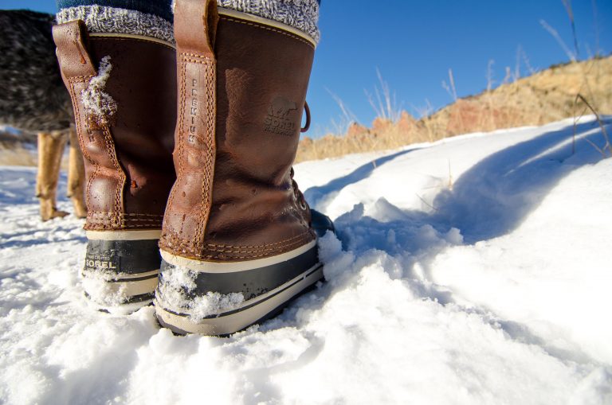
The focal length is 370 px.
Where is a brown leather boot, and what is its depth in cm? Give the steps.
Position in the image: (120, 154)
Edges: (115, 35), (127, 307)
Apparent size = √((127 − 115)² + (307 − 35)²) = 272 px
Real size ≈ 26.2 cm
Depth = focal length × real size ÷ apparent size = 370 × 26.2 ÷ 272 = 35.6 cm
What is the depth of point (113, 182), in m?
0.353
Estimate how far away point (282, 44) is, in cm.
29.5
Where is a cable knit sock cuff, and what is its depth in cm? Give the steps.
Position in the image: (119, 21)
Edges: (57, 13), (172, 29)
Apparent size = √((172 − 57)² + (29 − 13)²) = 116 px
Real size ≈ 11.0 cm
Depth = focal length × real size ÷ apparent size = 370 × 11.0 ÷ 116 = 35.1 cm
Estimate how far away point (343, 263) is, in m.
0.369
